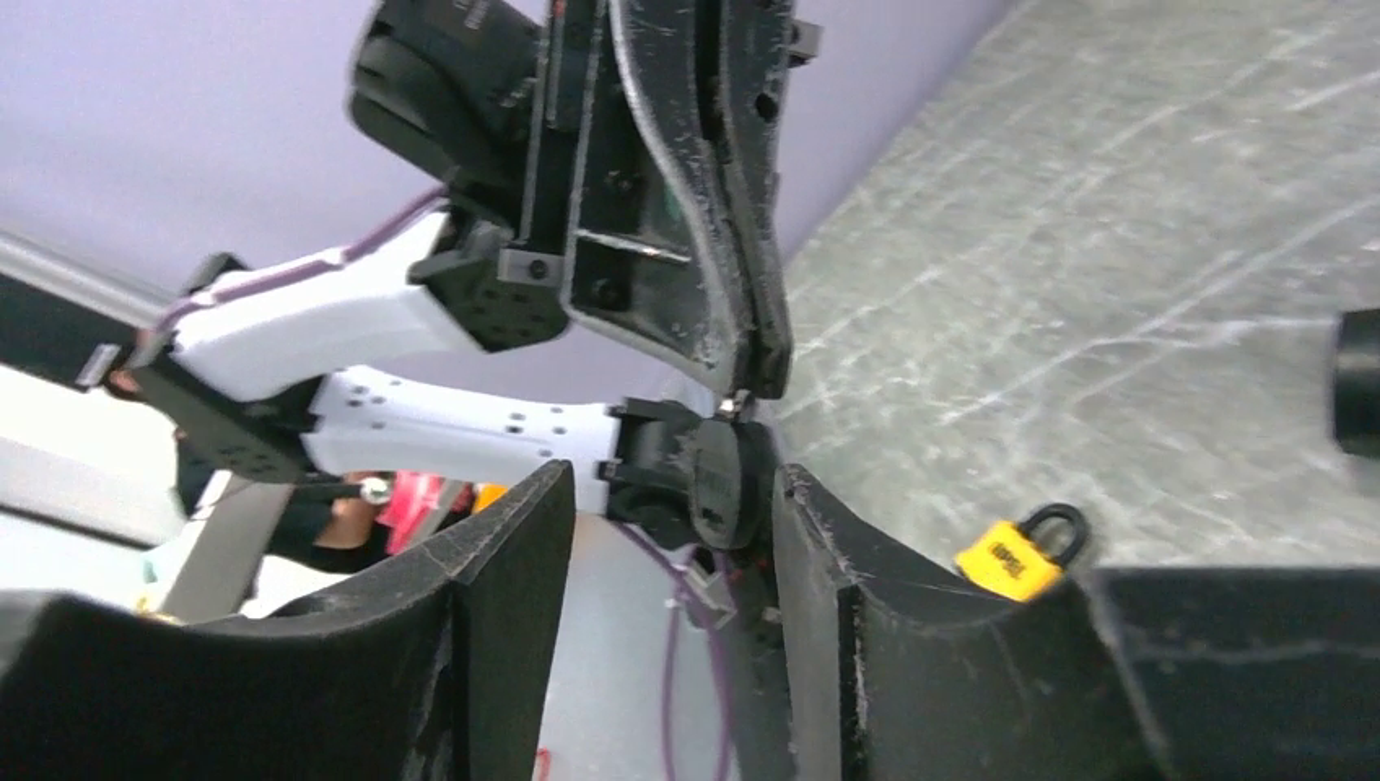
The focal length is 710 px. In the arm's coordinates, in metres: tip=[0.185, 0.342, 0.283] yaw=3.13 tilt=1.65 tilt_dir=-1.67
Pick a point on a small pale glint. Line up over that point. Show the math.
Small pale glint: pixel (733, 397)
Spot straight below the gripper: (1242, 767)
Gap right in the picture ≈ 0.016 m, ignoring height (the point only appears left of the landing spot because of the viewpoint)
Gap up in the picture ≈ 0.012 m
Picture right, in the arm's axes = (cos(yaw), sin(yaw)) = (cos(3.13), sin(3.13)) = (-1.000, 0.012)
Picture up, in the arm's axes = (-sin(yaw), cos(yaw)) = (-0.012, -1.000)
Move = gap right · picture right + gap up · picture up = 0.016 · (-1.000, 0.012) + 0.012 · (-0.012, -1.000) = (-0.016, -0.012) m
Goal = tip + move = (0.185, 0.342) + (-0.016, -0.012) = (0.169, 0.330) m
Distance to move = √((-0.016)² + (-0.012)²) = 0.02000 m
Lined up to begin with (within 0.02 m)? 0.02000 ≥ 0.02, so no
